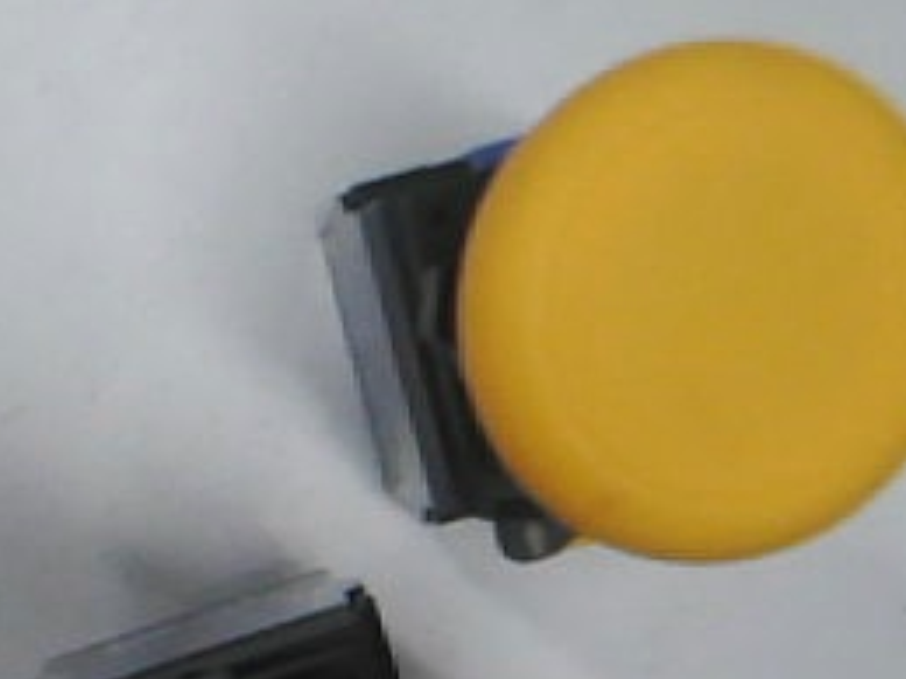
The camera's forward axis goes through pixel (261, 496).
Input: Compute the position of the yellow button relative to the camera in cm. Axis convention: x right, y up, z forward.
Output: (3.3, 1.7, 12.5)
